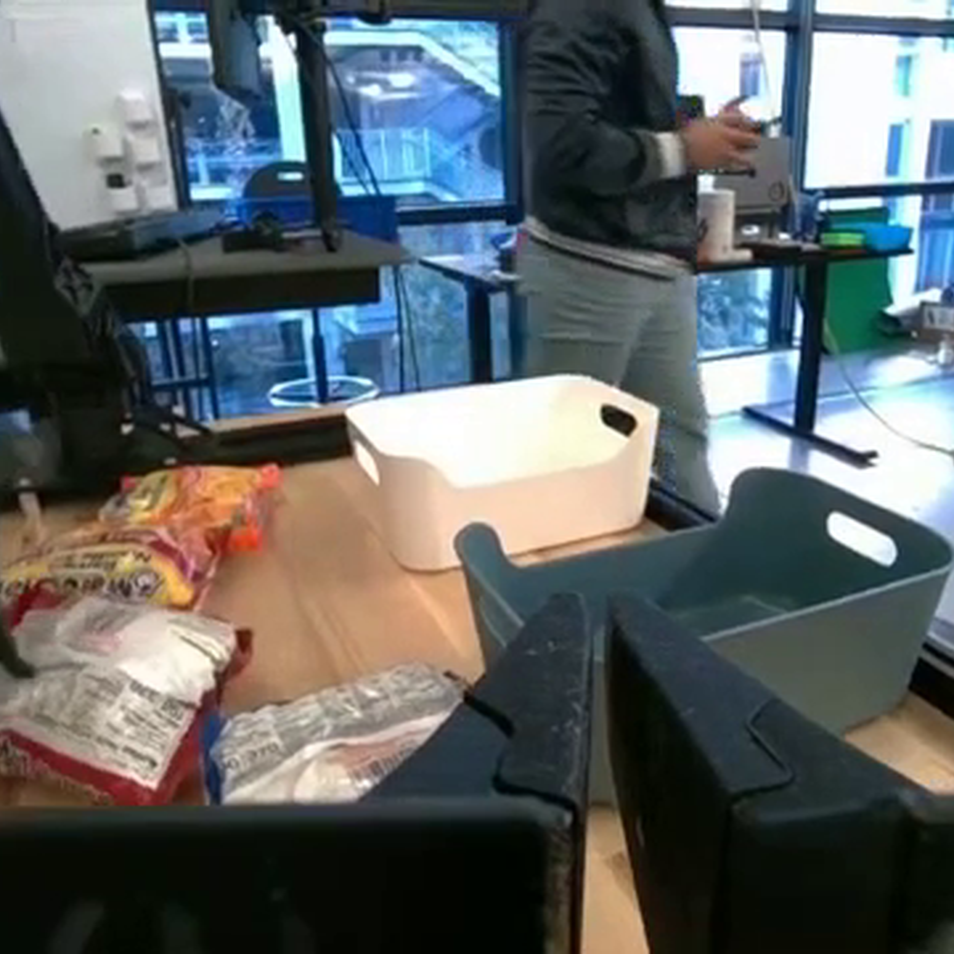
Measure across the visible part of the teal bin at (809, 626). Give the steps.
Physical span ≈ 21.2 cm
Edge pixels: (461, 530), (925, 625)
Span in the image = √((925 - 461)² + (625 - 530)²) = 474 px
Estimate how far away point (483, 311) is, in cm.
274.4
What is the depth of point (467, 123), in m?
3.517
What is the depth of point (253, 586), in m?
0.541
